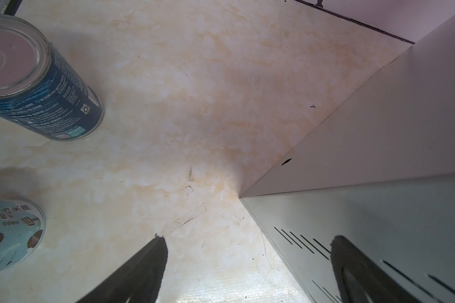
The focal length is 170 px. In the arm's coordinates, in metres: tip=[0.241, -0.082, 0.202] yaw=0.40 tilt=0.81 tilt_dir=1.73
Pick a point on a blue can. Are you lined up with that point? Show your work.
Blue can: pixel (44, 98)
Going straight down, the gripper lands at: (215, 224)
Error right in the picture ≈ -0.183 m
Error up in the picture ≈ 0.121 m
Picture right, in the arm's axes = (cos(yaw), sin(yaw)) = (cos(0.40), sin(0.40)) = (0.921, 0.389)
Picture up, in the arm's axes = (-sin(yaw), cos(yaw)) = (-0.389, 0.921)
Move = error right × picture right + error up × picture up = -0.183 × (0.921, 0.389) + 0.121 × (-0.389, 0.921) = (-0.216, 0.040) m
Target = tip + move = (0.241, -0.082) + (-0.216, 0.040) = (0.025, -0.042) m
Length of the move = √((-0.216)² + 0.040²) = 0.220 m
Lined up (within 0.02 m)? 0.220 ≥ 0.02, so no
